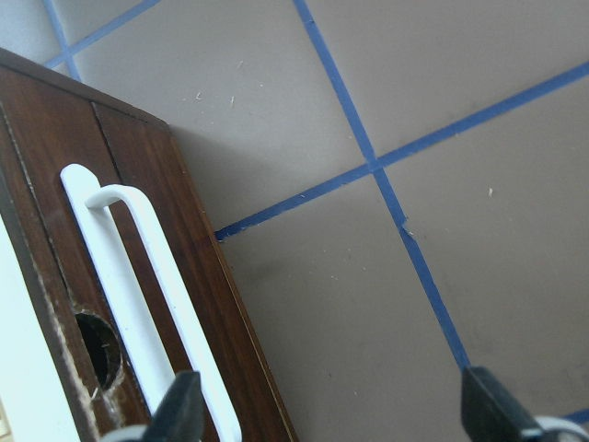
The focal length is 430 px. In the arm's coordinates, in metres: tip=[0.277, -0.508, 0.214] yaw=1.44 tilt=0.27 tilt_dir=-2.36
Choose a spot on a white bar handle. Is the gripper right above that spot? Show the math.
White bar handle: pixel (90, 200)
Spot straight below the gripper: (366, 302)
Error right in the picture ~ -0.137 m
Error up in the picture ~ 0.078 m
Picture right, in the arm's axes = (cos(yaw), sin(yaw)) = (cos(1.44), sin(1.44)) = (0.130, 0.991)
Picture up, in the arm's axes = (-sin(yaw), cos(yaw)) = (-0.991, 0.130)
Move = error right * picture right + error up * picture up = -0.137 * (0.130, 0.991) + 0.078 * (-0.991, 0.130) = (-0.095, -0.126) m
New position = tip + move = (0.277, -0.508) + (-0.095, -0.126) = (0.182, -0.634) m
Distance to move = sqrt((-0.095)**2 + (-0.126)**2) = 0.158 m
Lined up (within 0.02 m)? 0.158 >= 0.02, so no
